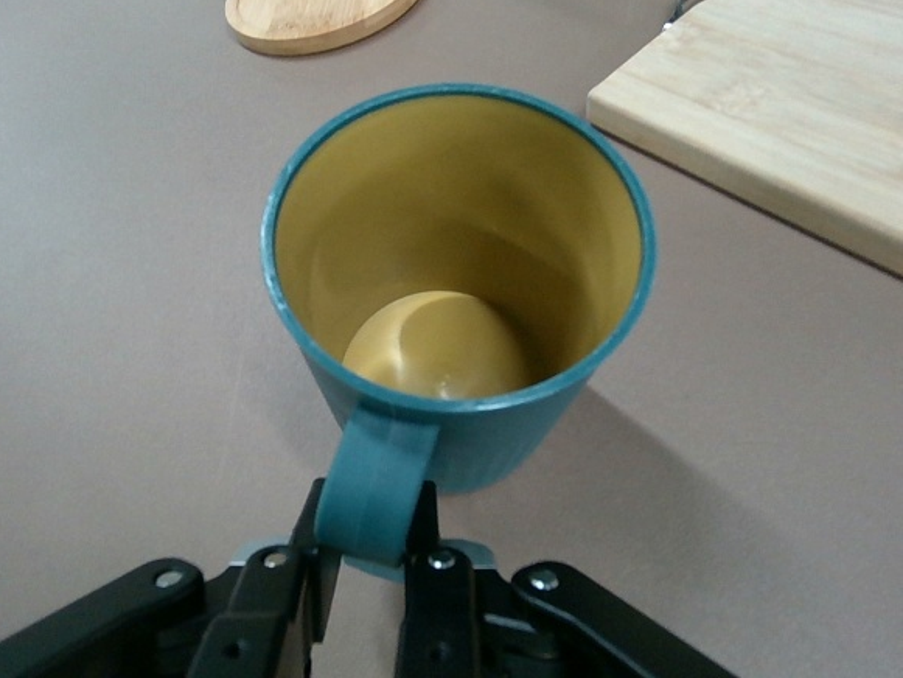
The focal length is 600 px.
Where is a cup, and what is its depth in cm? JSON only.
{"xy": [459, 234], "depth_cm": 19.4}
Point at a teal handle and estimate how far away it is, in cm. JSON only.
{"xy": [380, 467], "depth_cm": 12.1}
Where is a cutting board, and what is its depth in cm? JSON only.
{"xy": [770, 94], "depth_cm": 24.6}
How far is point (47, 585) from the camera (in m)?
0.210
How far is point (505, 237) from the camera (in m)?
0.187
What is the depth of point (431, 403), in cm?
11.6
